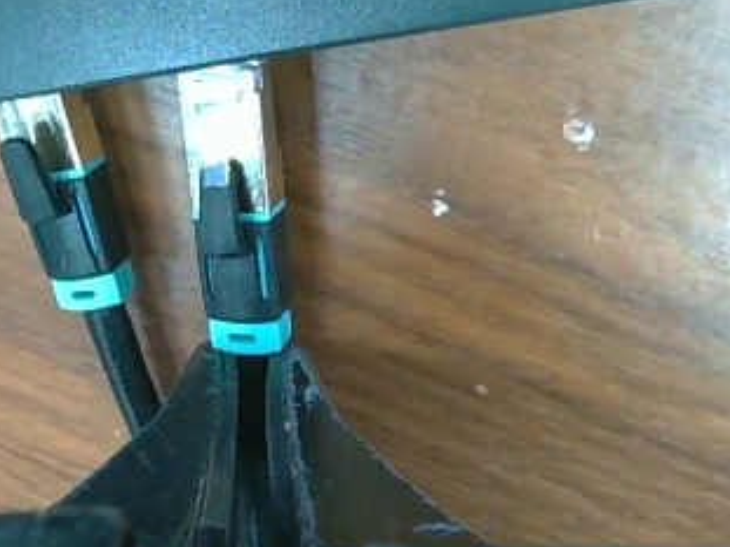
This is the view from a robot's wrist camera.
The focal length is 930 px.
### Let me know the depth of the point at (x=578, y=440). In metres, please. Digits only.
0.148

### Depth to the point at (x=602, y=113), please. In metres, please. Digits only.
0.128

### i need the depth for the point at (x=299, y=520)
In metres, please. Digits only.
0.080

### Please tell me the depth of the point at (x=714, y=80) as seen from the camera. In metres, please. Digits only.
0.124

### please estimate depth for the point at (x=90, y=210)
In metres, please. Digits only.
0.133

